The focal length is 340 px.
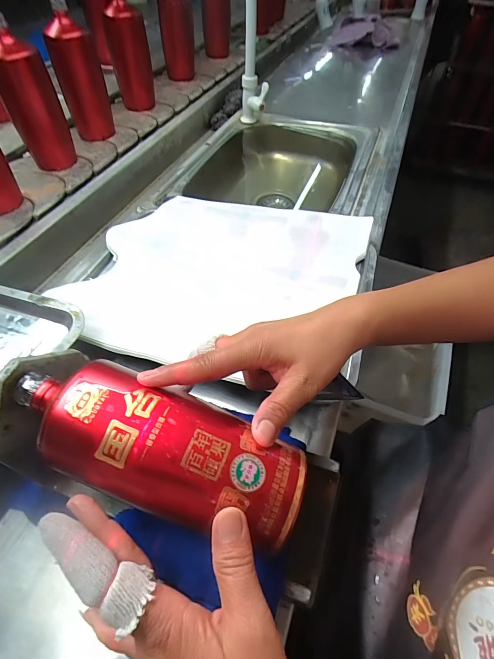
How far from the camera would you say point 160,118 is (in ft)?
2.734

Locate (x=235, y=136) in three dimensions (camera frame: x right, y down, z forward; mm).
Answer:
(-29, -485, 873)

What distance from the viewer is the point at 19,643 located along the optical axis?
0.808 ft

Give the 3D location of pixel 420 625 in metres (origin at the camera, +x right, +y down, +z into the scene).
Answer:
(0.106, 0.181, 0.204)

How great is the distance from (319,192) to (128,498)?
0.736 meters

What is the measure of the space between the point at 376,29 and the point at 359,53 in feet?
0.369

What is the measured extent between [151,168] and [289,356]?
0.645m

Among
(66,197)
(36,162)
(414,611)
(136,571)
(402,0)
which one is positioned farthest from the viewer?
(402,0)

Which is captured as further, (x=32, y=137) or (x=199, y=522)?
(x=32, y=137)

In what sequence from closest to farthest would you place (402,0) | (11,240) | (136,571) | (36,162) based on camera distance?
(136,571) → (11,240) → (36,162) → (402,0)

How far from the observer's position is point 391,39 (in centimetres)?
118.7

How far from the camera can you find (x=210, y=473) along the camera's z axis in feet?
0.677

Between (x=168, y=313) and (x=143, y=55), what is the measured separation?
671 mm

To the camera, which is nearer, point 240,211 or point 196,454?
point 196,454

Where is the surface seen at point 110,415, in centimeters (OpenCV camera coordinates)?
(-8.5, 5.4, 21.2)

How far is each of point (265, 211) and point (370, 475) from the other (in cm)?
41.2

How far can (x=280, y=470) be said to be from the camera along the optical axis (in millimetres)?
218

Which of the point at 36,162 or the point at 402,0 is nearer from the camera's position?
the point at 36,162

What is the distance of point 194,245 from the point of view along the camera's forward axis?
54.4 centimetres

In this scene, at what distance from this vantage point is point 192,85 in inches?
39.96

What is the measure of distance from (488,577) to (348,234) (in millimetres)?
420

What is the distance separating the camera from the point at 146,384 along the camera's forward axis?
0.757 ft

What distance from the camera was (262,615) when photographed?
0.165 m
